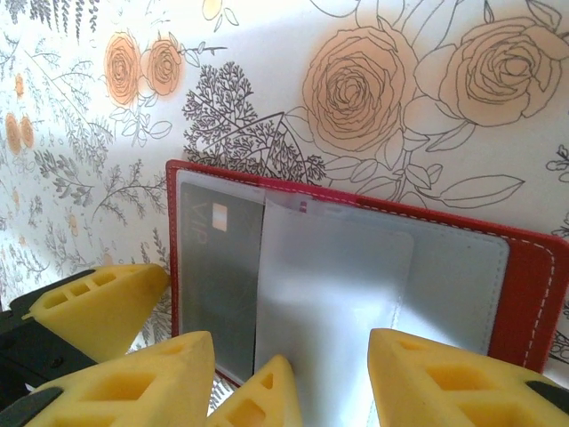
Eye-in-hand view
(1) Estimate the camera's range to the surface at <489, 225>. Report lengths in cm. No need to be exact. Digits only.
Solution: 9
(2) Pick the farther one: the surface at <427, 343> or the surface at <351, 96>.
Solution: surface at <351, 96>
(3) closest to cam between the surface at <372, 38> and the surface at <158, 27>?
Solution: surface at <372, 38>
(4) Judge whether the surface at <388, 154> lies more than 6cm away from the camera. Yes or no?
Solution: yes
(5) Estimate the camera's range to the surface at <462, 116>. Report lengths in cm. No need to be exact. Digits only.
Solution: 9
(6) Distance from the surface at <351, 96> to the surface at <489, 225>, in cm? No need to be exact. Digits only.
Solution: 6
